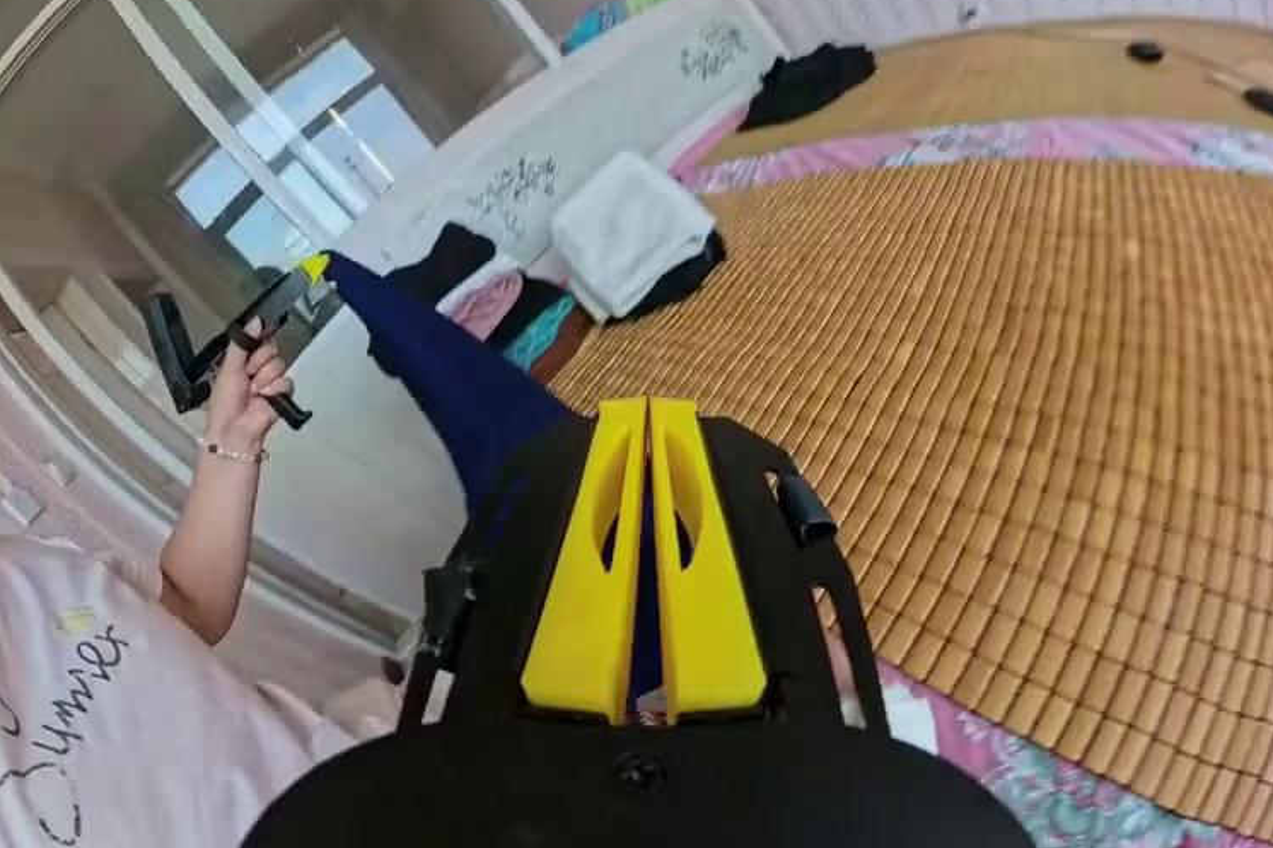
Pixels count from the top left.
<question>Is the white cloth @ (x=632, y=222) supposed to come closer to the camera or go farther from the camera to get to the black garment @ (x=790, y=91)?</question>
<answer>farther</answer>
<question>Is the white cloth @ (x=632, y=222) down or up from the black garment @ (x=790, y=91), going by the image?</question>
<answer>down</answer>
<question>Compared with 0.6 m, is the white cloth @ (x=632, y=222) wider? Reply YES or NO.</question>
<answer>NO</answer>
